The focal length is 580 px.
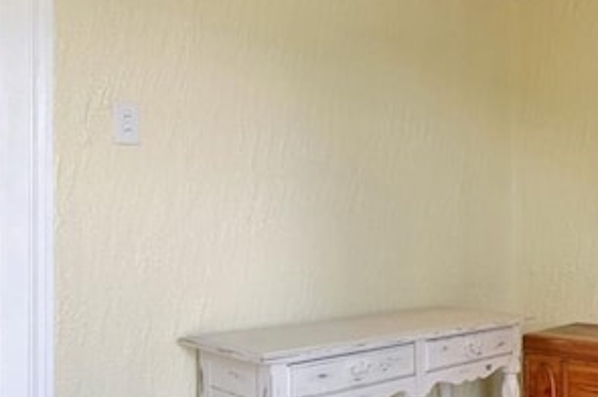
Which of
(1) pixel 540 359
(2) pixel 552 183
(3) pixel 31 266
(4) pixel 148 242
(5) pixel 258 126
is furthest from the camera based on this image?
(2) pixel 552 183

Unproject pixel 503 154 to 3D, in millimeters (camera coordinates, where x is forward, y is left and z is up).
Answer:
(3179, -1040, 218)

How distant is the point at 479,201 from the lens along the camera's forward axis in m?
3.01

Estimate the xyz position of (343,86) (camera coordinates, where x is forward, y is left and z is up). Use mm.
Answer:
(2345, -161, 437)

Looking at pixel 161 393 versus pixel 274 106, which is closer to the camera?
pixel 161 393

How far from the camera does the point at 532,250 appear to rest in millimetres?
3136

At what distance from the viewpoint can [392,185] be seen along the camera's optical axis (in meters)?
2.54

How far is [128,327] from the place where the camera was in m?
1.65

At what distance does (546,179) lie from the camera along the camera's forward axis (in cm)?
310

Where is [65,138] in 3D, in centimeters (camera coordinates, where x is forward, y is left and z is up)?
(154, 64, 16)

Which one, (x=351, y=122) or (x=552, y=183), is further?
(x=552, y=183)

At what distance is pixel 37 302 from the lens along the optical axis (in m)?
1.46

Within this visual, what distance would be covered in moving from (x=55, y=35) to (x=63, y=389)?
0.96m

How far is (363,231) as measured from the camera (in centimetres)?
240

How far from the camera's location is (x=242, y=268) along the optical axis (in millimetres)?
1953

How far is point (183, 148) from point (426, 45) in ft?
4.66

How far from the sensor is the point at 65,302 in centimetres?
152

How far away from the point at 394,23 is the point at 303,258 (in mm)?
1127

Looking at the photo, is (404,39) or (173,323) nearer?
(173,323)

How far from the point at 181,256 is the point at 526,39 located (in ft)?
7.65

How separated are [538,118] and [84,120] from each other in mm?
2396

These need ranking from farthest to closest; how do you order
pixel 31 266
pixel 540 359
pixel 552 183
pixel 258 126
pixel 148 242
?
1. pixel 552 183
2. pixel 540 359
3. pixel 258 126
4. pixel 148 242
5. pixel 31 266

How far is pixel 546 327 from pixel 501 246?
451 millimetres
